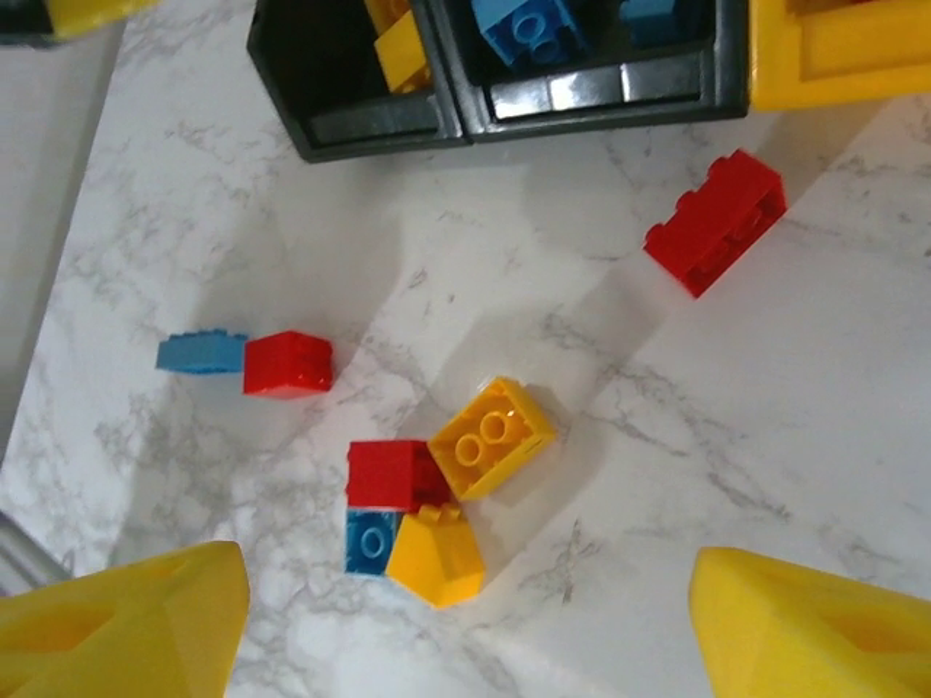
> How far should the hand move laterally to line up with the red lego located at [719, 218]? Report lengths in cm. No need to be exact. Write numbers in words.
Right: nine centimetres.
> Are the gripper fingertips closer than 30 centimetres to the blue lego located at [370, 530]? Return a boolean.
True
> Relative to my gripper, is the yellow lego located at [434, 560] on the left or the right?
Left.
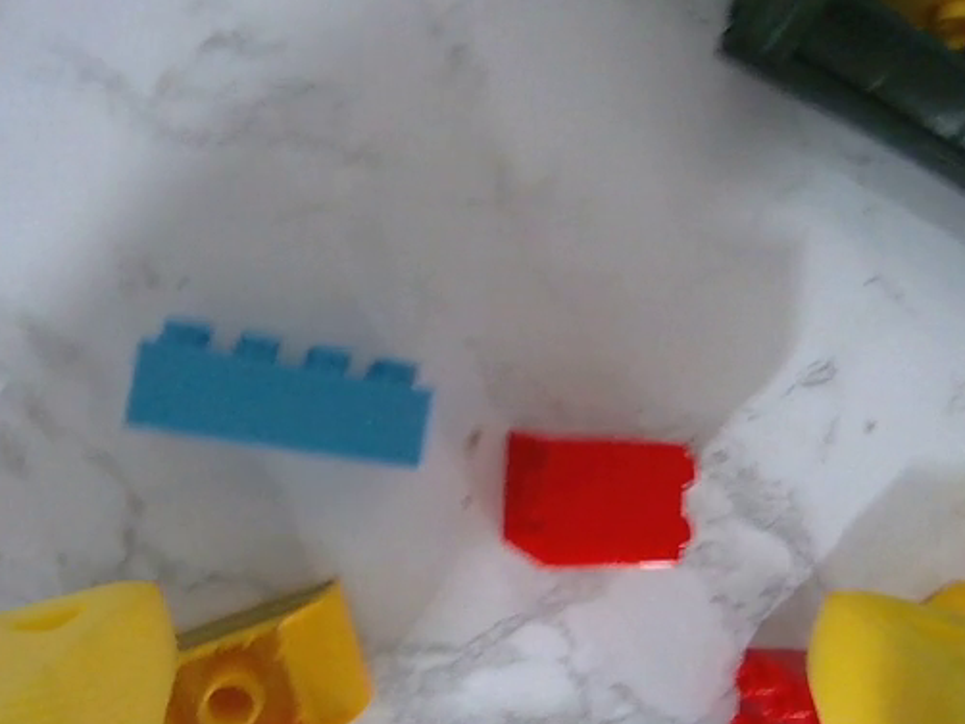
> How far should the hand move laterally to line up with the blue lego located at [241, 396]? Report lengths in cm. No need to be exact. Write numbers in words.
Left: five centimetres.
> Are the gripper fingertips closer than 8 centimetres to the yellow lego located at [270, 678]? Return a boolean.
False
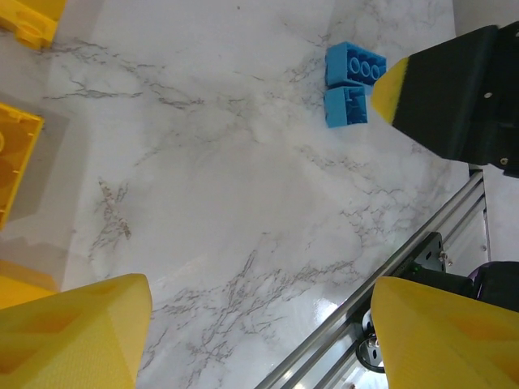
> How far should the hand move laterally to line up with the yellow lego located at [33, 19]? Report lengths in cm. No need to be exact. Write numbers in words.
Left: nine centimetres.
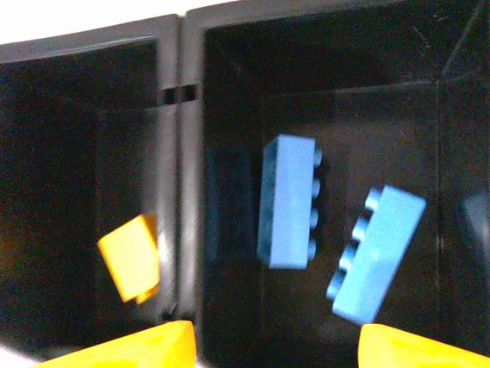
> How far should the hand move laterally to line up with the yellow block located at [129, 247]? Report lengths in cm. No need to be exact. Write numbers in words.
Left: eight centimetres.
